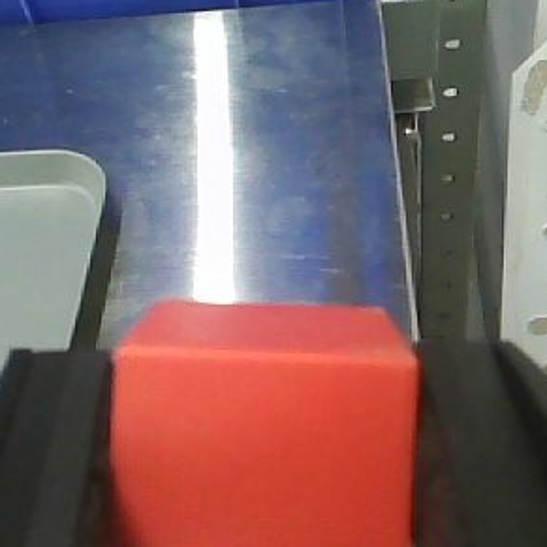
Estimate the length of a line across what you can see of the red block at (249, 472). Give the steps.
Real span ≈ 3.2 cm
Endpoints: (114, 469), (411, 476)
Apparent span = sqrt((411 - 114)^2 + (476 - 469)^2) = 297 px
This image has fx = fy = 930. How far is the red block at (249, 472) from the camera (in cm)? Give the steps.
Distance = focal length * real span / apparent span = 930 * 3.2 / 297 = 10.0 cm
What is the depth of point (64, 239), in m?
0.433
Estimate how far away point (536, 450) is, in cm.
9.4
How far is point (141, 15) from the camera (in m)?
0.586
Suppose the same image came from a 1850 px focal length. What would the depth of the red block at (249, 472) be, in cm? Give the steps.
Distance = focal length * real span / apparent span = 1850 * 3.2 / 297 = 19.9 cm
